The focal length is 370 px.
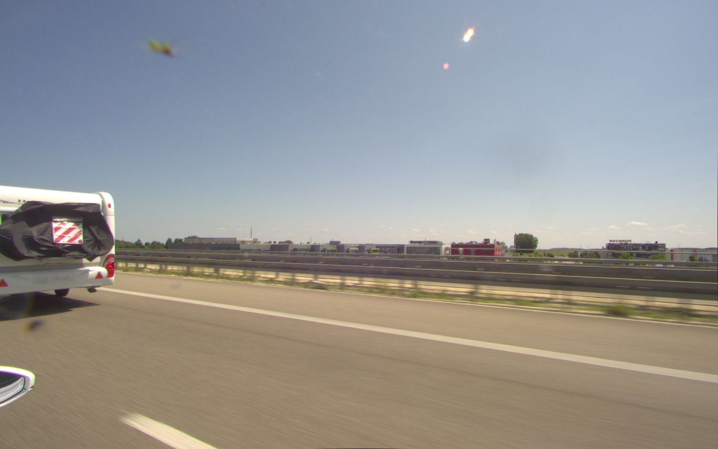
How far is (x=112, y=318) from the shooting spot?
6897 mm

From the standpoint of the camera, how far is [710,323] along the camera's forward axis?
6861 mm

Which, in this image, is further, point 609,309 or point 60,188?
point 609,309

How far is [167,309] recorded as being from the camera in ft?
25.8

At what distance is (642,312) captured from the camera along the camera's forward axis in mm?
8204

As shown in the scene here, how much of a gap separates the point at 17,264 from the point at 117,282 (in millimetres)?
1664

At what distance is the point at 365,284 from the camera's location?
12.8 meters

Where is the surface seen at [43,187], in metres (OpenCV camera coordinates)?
(-5.75, -0.77, 6.70)

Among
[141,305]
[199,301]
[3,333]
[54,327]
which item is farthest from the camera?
[199,301]

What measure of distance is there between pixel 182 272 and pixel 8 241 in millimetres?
11141

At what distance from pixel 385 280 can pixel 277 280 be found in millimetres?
5010

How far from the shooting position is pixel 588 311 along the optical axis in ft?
27.9

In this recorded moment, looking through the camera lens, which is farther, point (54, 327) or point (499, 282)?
point (499, 282)

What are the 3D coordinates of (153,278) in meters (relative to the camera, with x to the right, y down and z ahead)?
(-7.76, 1.71, 13.88)

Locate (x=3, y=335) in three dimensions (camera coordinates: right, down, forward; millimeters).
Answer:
(-5573, 1567, 5756)

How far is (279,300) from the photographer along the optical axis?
8.94 metres

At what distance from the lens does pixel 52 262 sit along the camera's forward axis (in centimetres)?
669

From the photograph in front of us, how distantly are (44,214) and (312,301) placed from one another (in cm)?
529

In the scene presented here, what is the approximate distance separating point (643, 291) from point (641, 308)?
1.94 metres

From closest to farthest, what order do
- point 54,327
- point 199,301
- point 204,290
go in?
point 54,327 < point 199,301 < point 204,290

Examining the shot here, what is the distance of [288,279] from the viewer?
12909mm

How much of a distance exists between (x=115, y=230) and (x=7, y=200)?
5.22 ft

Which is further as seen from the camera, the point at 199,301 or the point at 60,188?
the point at 199,301
